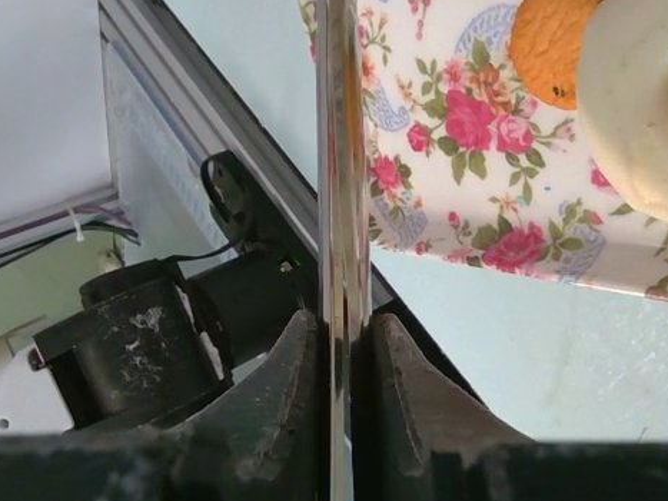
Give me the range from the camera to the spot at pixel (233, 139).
40.9 cm
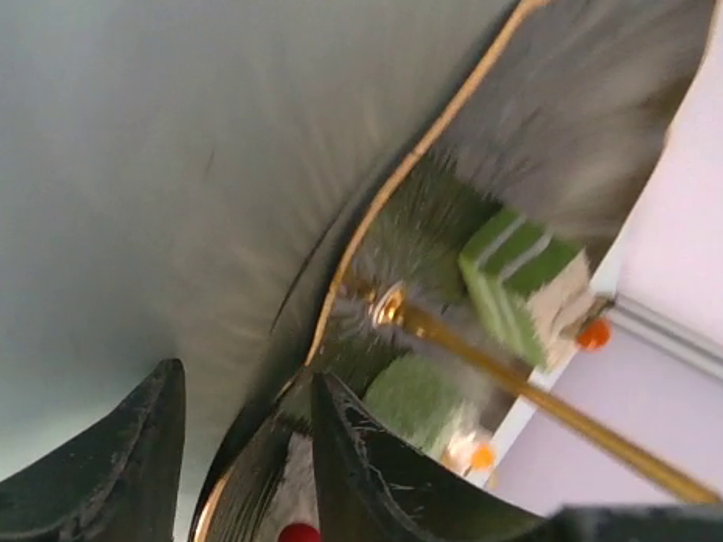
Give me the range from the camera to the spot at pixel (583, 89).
23.5 cm
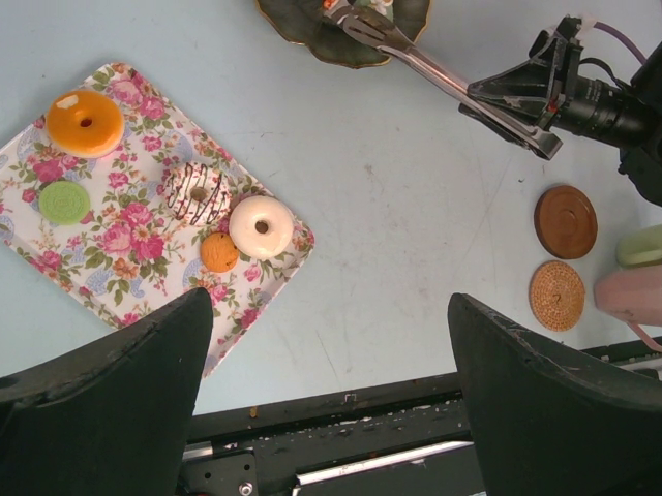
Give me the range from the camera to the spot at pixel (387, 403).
53.7 cm
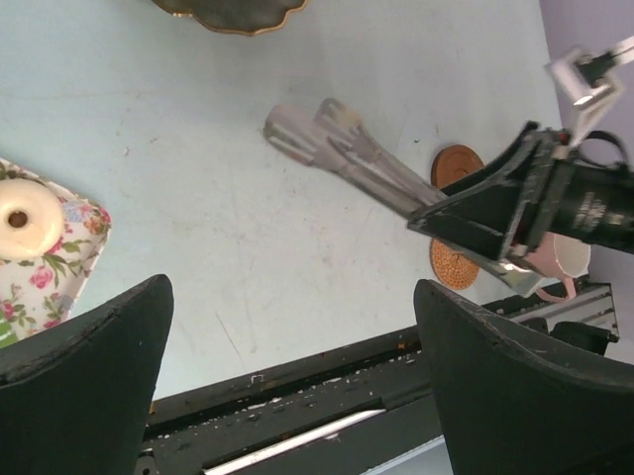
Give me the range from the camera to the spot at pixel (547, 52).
79.8 cm
